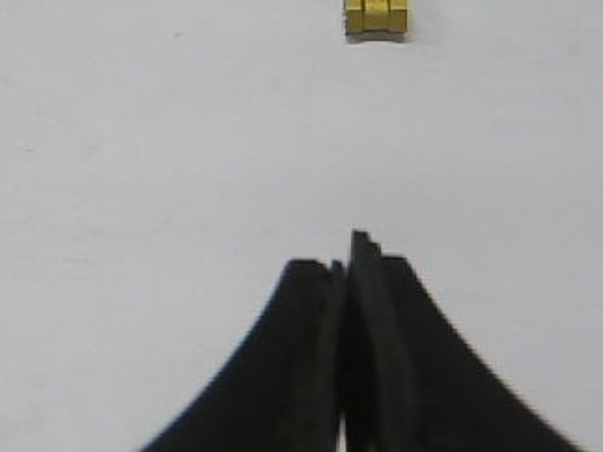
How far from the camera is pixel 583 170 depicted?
428mm

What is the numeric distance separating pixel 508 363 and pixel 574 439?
3.6 cm

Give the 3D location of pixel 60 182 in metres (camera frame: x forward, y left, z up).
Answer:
(0.431, 0.111, 0.021)

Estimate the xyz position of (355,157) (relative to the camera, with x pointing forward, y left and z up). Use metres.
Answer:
(0.436, -0.026, 0.032)

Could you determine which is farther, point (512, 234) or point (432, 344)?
point (512, 234)

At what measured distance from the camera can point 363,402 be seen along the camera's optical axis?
0.11 metres

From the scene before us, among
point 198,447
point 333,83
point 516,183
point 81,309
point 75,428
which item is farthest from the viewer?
point 333,83

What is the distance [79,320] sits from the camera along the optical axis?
15.28 inches

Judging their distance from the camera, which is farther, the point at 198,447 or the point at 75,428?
the point at 75,428

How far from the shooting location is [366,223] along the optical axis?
1.358 feet

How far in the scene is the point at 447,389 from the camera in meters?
0.09

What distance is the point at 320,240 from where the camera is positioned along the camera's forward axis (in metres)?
0.41

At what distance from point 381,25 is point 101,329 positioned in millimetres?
212

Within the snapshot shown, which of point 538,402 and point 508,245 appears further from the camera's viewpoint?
point 508,245

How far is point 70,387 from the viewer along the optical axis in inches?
14.59

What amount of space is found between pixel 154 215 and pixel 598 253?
0.20 metres

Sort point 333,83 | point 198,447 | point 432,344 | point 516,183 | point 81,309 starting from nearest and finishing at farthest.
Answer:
point 198,447 < point 432,344 < point 81,309 < point 516,183 < point 333,83

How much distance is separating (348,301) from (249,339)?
0.074 ft

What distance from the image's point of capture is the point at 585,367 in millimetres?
369

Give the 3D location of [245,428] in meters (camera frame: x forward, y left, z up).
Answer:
(0.082, 0.005, -0.017)

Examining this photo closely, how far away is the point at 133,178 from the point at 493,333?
0.18 metres

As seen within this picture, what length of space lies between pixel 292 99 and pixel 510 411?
0.39 meters

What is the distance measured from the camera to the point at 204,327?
0.39 metres
